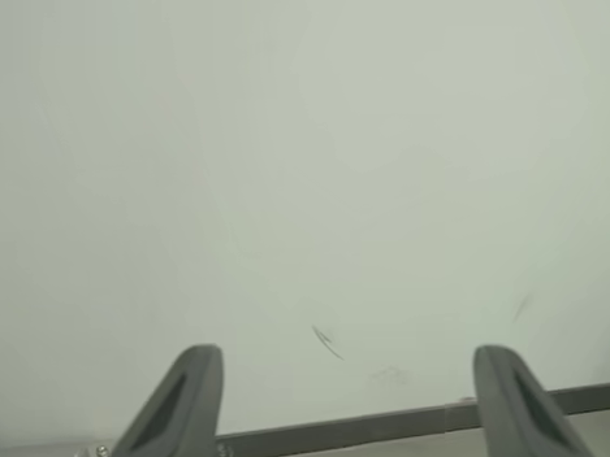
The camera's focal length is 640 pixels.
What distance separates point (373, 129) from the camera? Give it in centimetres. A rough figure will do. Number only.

72

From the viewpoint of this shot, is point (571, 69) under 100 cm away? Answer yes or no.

yes

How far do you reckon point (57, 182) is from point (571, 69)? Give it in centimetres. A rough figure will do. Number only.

58

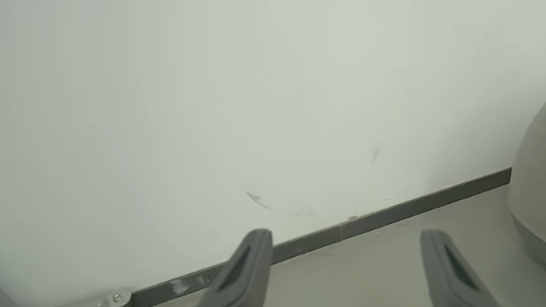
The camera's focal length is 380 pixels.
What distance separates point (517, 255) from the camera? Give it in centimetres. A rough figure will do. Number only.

66

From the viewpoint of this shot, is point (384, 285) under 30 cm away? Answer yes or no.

no

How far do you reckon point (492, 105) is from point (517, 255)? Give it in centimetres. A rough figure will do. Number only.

33

